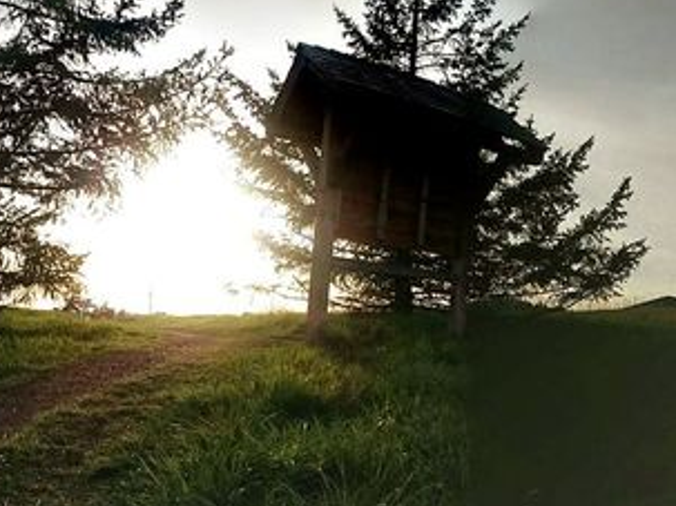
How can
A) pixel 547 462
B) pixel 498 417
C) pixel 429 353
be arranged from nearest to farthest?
pixel 547 462 → pixel 498 417 → pixel 429 353

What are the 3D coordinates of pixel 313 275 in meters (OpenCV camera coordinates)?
(-0.38, 0.32, 13.87)

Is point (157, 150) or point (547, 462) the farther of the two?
point (157, 150)

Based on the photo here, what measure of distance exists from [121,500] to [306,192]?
43.0ft

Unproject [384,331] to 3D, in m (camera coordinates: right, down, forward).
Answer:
(0.64, 1.15, 14.41)

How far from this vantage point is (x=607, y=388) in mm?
8895

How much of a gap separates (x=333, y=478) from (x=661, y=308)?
1111 centimetres

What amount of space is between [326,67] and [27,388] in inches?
236

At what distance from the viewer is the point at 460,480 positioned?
7030mm

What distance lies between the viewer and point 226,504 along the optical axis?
22.2 ft

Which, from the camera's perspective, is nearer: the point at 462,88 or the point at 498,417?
the point at 498,417

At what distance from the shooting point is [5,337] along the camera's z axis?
15.3 meters

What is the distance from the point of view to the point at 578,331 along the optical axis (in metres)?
12.2

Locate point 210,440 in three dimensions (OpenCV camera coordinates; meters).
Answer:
(-1.09, 1.61, 8.10)

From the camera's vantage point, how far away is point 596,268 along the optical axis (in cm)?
2211

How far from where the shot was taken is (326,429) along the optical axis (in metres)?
8.50

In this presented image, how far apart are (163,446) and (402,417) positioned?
2.14 m

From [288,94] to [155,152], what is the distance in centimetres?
467

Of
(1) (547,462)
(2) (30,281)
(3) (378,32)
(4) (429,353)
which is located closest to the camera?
(1) (547,462)

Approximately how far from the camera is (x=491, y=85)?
21.3 m

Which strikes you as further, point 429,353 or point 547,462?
point 429,353

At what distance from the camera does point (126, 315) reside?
2527 cm

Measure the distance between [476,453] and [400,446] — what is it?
56 centimetres
